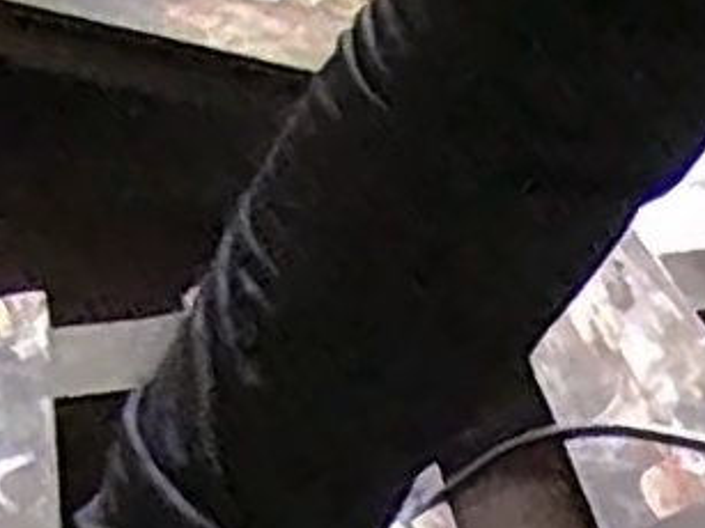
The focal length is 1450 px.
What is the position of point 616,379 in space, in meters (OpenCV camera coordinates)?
(0.127, 0.056, 0.690)

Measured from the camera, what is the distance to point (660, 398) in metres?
0.687

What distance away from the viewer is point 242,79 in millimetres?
819

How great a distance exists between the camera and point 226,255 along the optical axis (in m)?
0.398

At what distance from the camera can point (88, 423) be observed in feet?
2.330

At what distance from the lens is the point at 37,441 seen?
66.4 centimetres

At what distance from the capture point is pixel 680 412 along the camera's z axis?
0.682 meters

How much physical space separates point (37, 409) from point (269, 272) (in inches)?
12.77

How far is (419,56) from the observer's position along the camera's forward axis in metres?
0.369

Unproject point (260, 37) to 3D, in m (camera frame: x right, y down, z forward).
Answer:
(-0.050, -0.127, 0.821)

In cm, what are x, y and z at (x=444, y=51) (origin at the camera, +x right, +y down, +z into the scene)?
(2.4, -5.5, 37.1)

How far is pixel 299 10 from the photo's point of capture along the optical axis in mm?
841

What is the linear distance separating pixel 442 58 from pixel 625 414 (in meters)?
0.353

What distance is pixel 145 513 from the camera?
1.283ft
